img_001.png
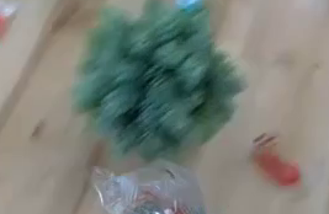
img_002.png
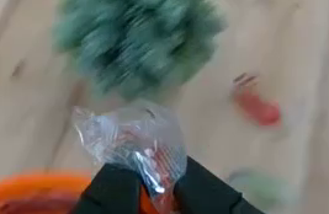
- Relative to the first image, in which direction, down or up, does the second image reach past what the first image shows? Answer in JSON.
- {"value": "down"}
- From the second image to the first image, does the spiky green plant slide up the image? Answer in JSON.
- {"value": "no"}
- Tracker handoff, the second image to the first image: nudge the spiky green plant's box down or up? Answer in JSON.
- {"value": "down"}
